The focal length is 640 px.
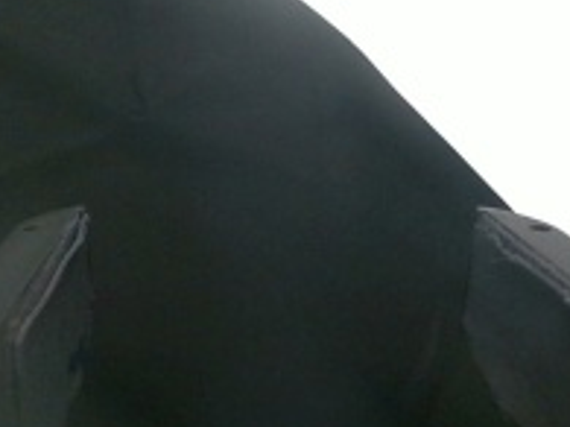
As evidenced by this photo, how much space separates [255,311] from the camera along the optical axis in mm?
153

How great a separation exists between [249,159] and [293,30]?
0.05 metres

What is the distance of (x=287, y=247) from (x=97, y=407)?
61 mm

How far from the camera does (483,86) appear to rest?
19.0 centimetres

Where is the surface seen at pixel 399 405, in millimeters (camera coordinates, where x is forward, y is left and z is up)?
(132, -23, -39)

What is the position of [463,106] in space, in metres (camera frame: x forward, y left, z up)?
(0.186, -0.050, 0.030)

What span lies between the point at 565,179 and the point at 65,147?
0.14 metres

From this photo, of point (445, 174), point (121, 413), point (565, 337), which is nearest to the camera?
point (565, 337)

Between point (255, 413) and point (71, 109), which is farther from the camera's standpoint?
point (71, 109)

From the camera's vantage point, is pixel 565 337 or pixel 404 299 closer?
pixel 565 337

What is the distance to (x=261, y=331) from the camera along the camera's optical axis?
5.85 inches

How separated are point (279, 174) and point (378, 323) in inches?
1.97

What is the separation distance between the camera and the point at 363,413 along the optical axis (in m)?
0.13

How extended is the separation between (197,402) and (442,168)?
8.9cm

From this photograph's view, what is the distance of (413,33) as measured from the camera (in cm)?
20.1

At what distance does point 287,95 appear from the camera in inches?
7.32

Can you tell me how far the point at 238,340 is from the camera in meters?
0.15

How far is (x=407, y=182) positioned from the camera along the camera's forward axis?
0.17 m

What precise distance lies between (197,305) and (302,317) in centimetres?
2.6

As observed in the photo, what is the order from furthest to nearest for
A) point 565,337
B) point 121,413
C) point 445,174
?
point 445,174
point 121,413
point 565,337

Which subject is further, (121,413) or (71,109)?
(71,109)

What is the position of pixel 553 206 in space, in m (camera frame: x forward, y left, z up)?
(0.168, -0.067, 0.002)

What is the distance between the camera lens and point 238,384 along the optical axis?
0.453 ft
